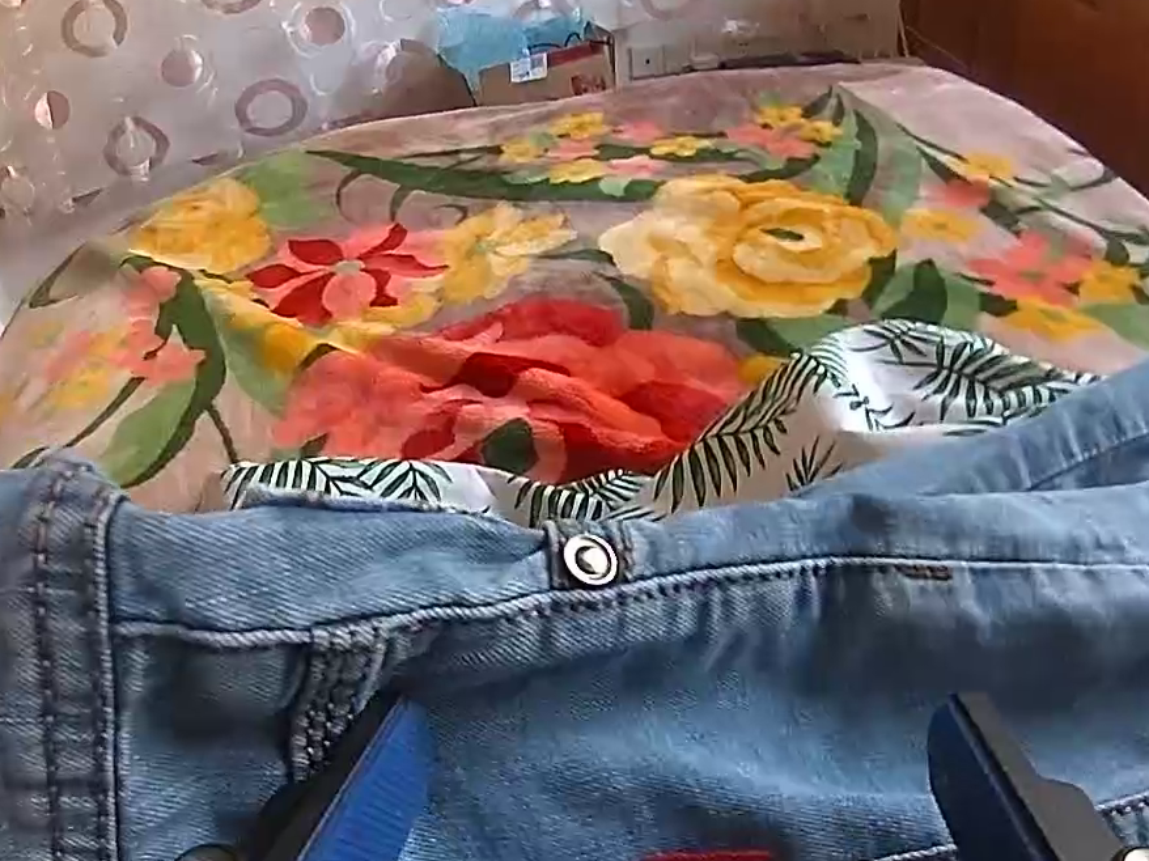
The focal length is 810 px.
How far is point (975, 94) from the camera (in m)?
1.102
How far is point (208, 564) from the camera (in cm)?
13.8
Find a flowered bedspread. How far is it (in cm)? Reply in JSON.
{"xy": [533, 292], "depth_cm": 74.1}
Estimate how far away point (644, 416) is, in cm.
62.7
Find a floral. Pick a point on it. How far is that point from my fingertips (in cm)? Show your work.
Where the fingertips would meet: at (675, 712), depth ≈ 13.1 cm
Floral: at (713, 245), depth ≈ 79.4 cm
Ahead = object depth - fingertip depth = 79.4 - 13.1 = 66.3 cm
Right of the fingertips ≈ 3.8 cm
Down from the fingertips ≈ -29.6 cm
Total distance = √(ahead² + right² + down²) = √(66.3² + 3.8² + (-29.6)²) = 72.7 cm
